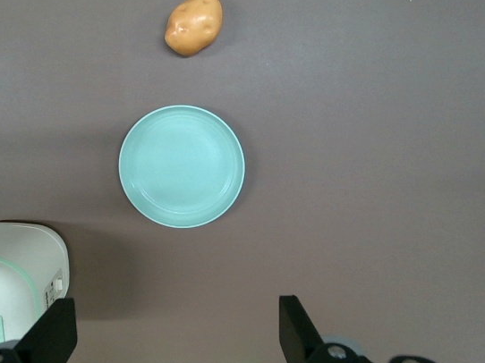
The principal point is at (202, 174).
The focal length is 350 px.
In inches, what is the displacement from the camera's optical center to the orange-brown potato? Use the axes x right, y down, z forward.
(-0.4, -8.3, 18.8)
